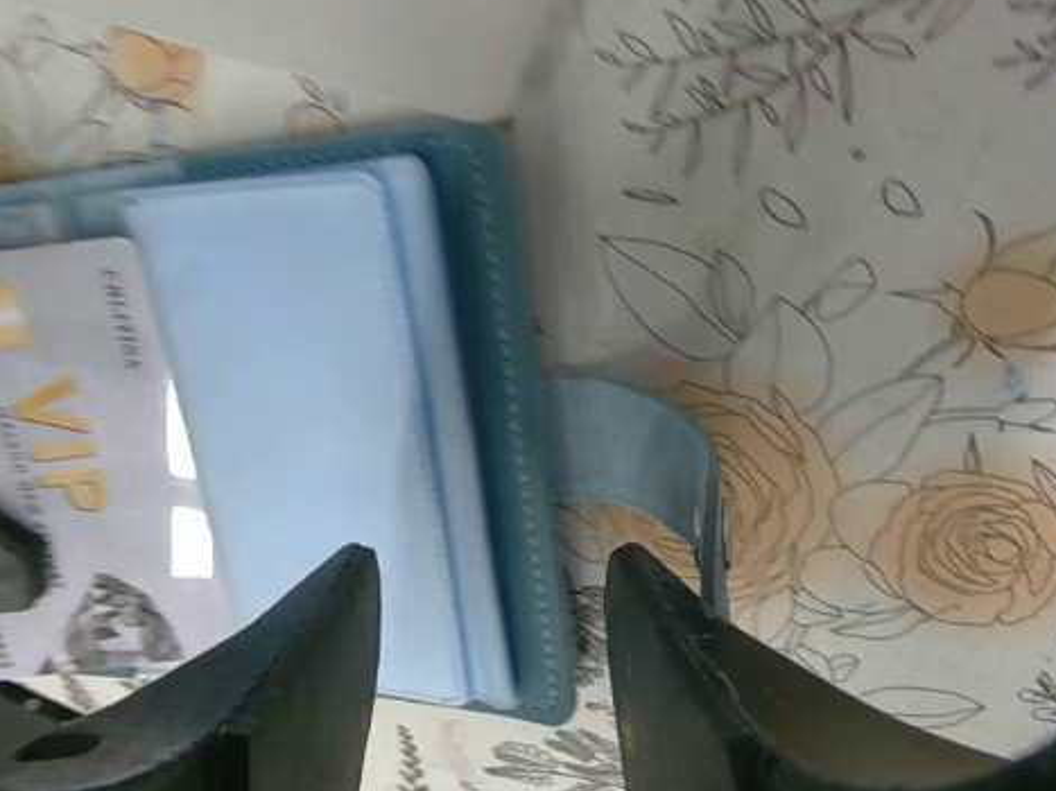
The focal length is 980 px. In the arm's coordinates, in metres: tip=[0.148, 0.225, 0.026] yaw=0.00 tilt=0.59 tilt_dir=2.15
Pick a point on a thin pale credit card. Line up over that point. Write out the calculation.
Thin pale credit card: at (3, 342)
Where the gripper would land: (518, 529)
Gap right in the picture ≈ -0.093 m
Gap up in the picture ≈ 0.026 m
Picture right, in the arm's axes = (cos(yaw), sin(yaw)) = (cos(0.00), sin(0.00)) = (1.000, 0.000)
Picture up, in the arm's axes = (-sin(yaw), cos(yaw)) = (0.000, 1.000)
Move = gap right · picture right + gap up · picture up = -0.093 · (1.000, 0.000) + 0.026 · (0.000, 1.000) = (-0.093, 0.026) m
Goal = tip + move = (0.148, 0.225) + (-0.093, 0.026) = (0.055, 0.251) m
Length of the move = √((-0.093)² + 0.026²) = 0.097 m
Lined up already (within 0.02 m)? 0.097 ≥ 0.02, so no
